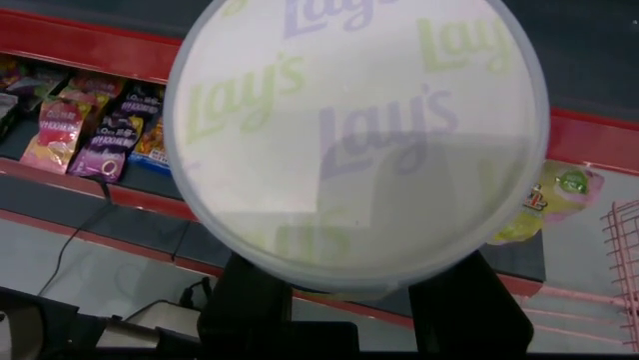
I'd like the distance from the camera to pixel (615, 309).
[A] 0.554 m
[B] 0.293 m
[C] 1.046 m
-> [C] 1.046 m
Q: distance between pixel (86, 288) and pixel (615, 309)?
[A] 3.030 m
[B] 0.981 m
[C] 5.327 m
[D] 1.724 m
-> [D] 1.724 m
Which object, pixel (589, 39) or pixel (566, 307), has more distance to the camera?
[A] pixel (566, 307)
[B] pixel (589, 39)
-> [A] pixel (566, 307)
What depth would a depth sensor at the camera report for pixel (560, 314)?
[A] 1.024 m
[B] 1.470 m
-> [A] 1.024 m
Quick one: depth of pixel (86, 288)?
[A] 1.086 m
[B] 2.113 m
-> [A] 1.086 m
Quick one: depth of pixel (80, 123)?
[A] 0.719 m
[B] 1.101 m
-> [A] 0.719 m
Is it more than 2 m from the camera to pixel (97, 90)?
[A] No
[B] Yes
-> [A] No
If I drew a straight line from pixel (97, 90) to pixel (80, 123), how long would it be?
[A] 0.026 m
[B] 0.106 m
[C] 0.053 m
-> [B] 0.106 m
